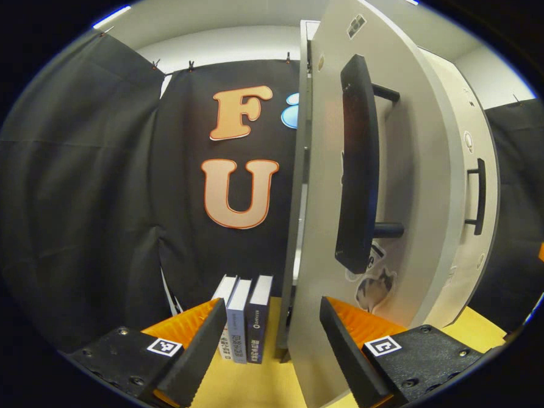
[request] Of the spot at 200,341 and the spot at 223,250, which has the smaller depth?
[reply] The spot at 200,341
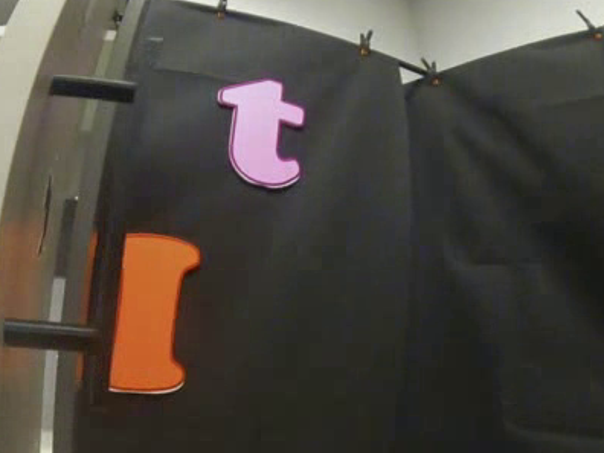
[request] Of the spot at 427,276 and the spot at 159,382, which has the smaller depth?
[reply] The spot at 159,382
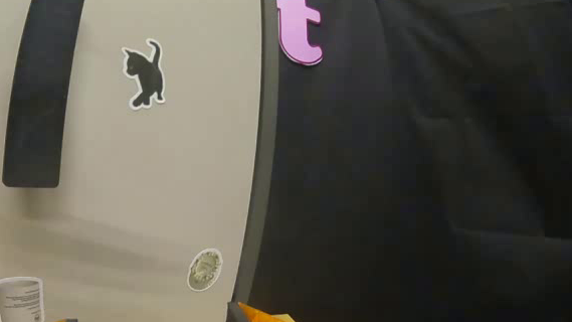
[request] Of the spot at 374,175 and the spot at 117,157, which has the smaller depth?
[reply] The spot at 117,157
